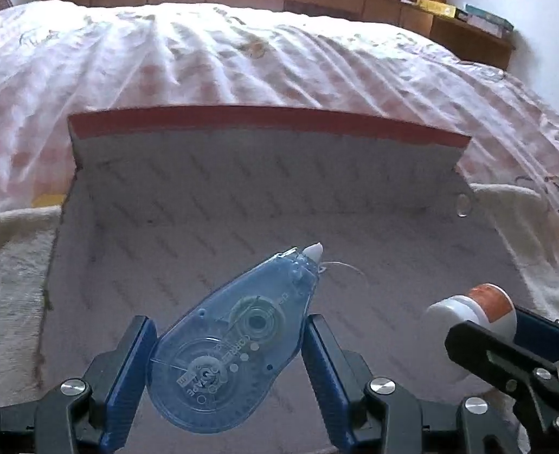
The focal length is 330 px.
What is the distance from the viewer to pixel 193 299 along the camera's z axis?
19.1cm

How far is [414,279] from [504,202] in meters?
0.195

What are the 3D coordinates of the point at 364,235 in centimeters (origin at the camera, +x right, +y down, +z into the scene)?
(6.6, 0.6, 25.5)

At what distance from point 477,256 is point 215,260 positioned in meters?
0.201

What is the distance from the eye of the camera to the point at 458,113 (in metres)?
0.415

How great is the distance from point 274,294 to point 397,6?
8.932 feet

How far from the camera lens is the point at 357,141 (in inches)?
8.38

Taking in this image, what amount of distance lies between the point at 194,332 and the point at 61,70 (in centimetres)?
42.5

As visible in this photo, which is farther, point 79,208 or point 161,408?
point 79,208

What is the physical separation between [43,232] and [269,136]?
175mm

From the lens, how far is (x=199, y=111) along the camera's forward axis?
0.564ft

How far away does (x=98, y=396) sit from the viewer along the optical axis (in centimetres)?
6.6

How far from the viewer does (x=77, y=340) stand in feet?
0.475

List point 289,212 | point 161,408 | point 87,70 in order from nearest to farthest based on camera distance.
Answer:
point 161,408, point 289,212, point 87,70

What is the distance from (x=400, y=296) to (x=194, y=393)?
0.171 metres

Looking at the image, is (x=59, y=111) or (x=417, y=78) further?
(x=417, y=78)

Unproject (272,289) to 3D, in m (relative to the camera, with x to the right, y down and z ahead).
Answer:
(-0.002, 0.022, 0.118)

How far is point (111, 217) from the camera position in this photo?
0.692ft

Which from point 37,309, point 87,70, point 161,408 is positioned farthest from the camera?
point 87,70

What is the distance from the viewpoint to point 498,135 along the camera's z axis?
408mm

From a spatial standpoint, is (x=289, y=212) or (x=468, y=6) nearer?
(x=289, y=212)

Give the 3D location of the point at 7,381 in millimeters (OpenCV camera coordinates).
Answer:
(-151, 88, 127)

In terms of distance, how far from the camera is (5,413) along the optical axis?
0.054 metres
